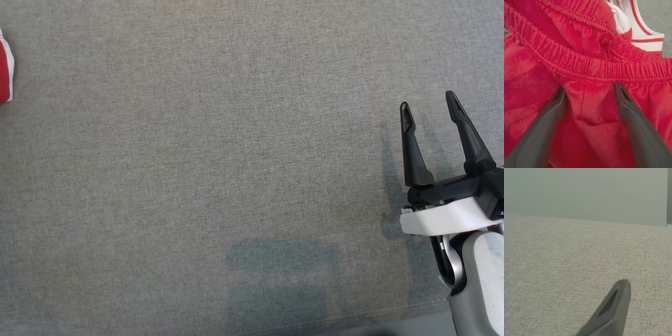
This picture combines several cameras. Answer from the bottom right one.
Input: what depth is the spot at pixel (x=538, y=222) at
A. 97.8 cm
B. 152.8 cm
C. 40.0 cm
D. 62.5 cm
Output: C
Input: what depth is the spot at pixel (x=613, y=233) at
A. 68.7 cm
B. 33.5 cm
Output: B
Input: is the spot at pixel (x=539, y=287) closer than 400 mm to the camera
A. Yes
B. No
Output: A
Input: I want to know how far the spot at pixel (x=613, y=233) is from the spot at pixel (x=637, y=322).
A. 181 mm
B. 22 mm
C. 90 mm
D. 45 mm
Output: A
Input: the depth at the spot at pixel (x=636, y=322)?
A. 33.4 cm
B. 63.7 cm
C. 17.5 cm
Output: C
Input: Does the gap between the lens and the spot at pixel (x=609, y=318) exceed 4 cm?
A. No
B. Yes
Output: B
